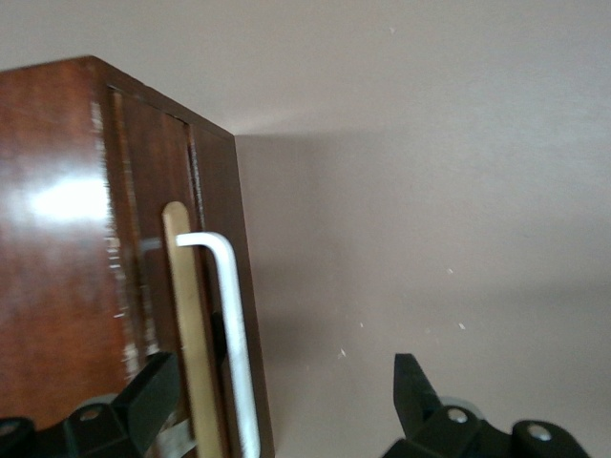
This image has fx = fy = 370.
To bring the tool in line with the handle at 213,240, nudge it left.
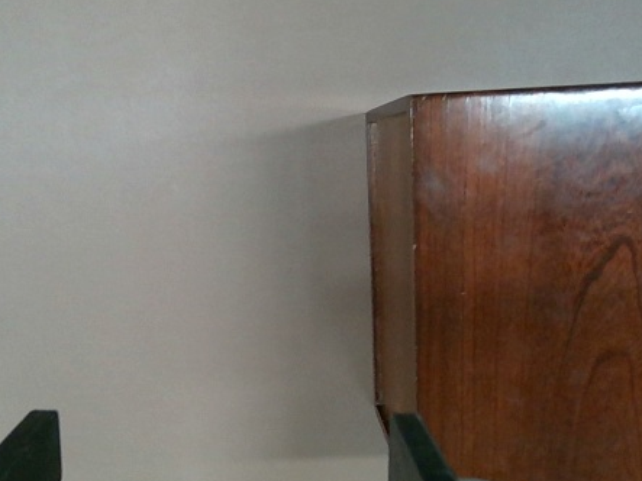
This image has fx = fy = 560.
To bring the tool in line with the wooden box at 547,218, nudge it right.
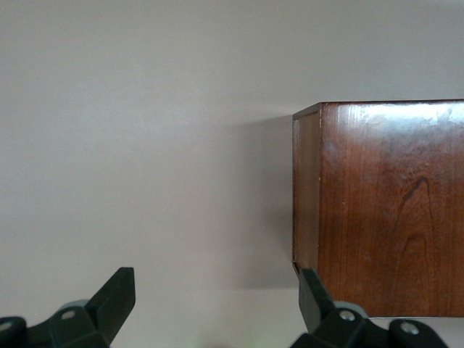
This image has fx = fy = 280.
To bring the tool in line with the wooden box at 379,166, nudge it right.
